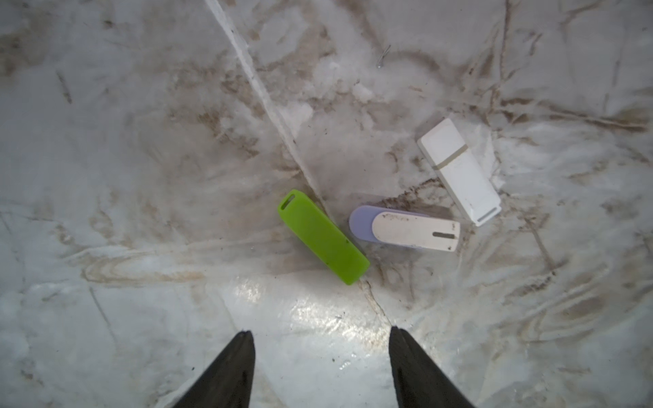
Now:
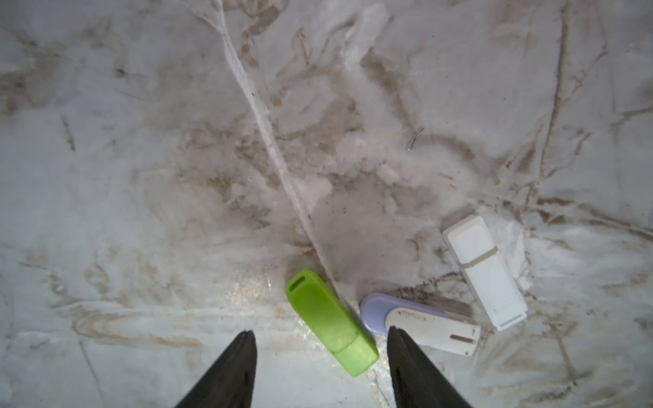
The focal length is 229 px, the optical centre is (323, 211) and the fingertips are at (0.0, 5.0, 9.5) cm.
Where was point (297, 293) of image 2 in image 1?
[289, 210]
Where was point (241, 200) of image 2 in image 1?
[230, 132]
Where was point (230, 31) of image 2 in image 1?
out of view
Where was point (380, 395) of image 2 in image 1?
[375, 304]
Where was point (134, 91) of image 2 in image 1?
[123, 40]
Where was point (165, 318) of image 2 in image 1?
[169, 255]
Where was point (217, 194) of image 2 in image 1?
[207, 129]
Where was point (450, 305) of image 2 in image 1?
[431, 211]
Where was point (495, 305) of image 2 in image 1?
[470, 200]
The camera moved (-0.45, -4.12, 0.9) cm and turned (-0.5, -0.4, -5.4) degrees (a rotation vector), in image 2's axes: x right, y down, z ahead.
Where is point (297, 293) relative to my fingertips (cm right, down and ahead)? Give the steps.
In image 1: (289, 210)
Lens distortion: small
With the camera's turn undone = (289, 210) rotated by (0.5, 0.4, 5.4) degrees = (291, 205)
Disparity in y = 205 − 293 = -88 px
Pixels from centre = 205 − 211 = -6 px
Depth = (focal length × move down − pixels from centre × move ahead) ÷ disparity = (229 × (-4.12) − (-6) × 0.9) ÷ (-88) = (-943.48 − (-5.4)) ÷ (-88) = -938.08 ÷ (-88) = 10.7 cm
Right of the camera ≈ -1.2 cm
Down from the camera ≈ 3.6 cm
Offset = (right, down, depth) − fingertips = (-1.2, 3.6, 10.7) − (0.0, 5.0, 9.5) = (-1.2, -1.4, 1.2) cm
Would closing now pinch that exact spot? no
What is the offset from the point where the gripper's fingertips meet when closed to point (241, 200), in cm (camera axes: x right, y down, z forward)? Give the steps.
In image 1: (230, 132)
Lens distortion: small
With the camera's turn undone = (230, 132) rotated by (0.5, 0.4, 5.4) degrees = (239, 122)
Disparity in y = 122 − 200 = -78 px
Pixels from centre = 122 − 211 = -89 px
Depth = (focal length × move down − pixels from centre × move ahead) ÷ disparity = (229 × (-4.12) − (-89) × 0.9) ÷ (-78) = (-943.48 − (-80.1)) ÷ (-78) = -863.38 ÷ (-78) = 11.1 cm
Right of the camera = (x − centre x) × depth ÷ focal length = (241 − 323) × 11.1 ÷ 229 = -4.0 cm
Down from the camera = (y − centre y) × depth ÷ focal length = (200 − 211) × 11.1 ÷ 229 = -0.5 cm
Offset = (right, down, depth) − fingertips = (-4.0, -0.5, 11.1) − (0.0, 5.0, 9.5) = (-4.0, -5.5, 1.6) cm
Would closing now pinch that exact spot? no
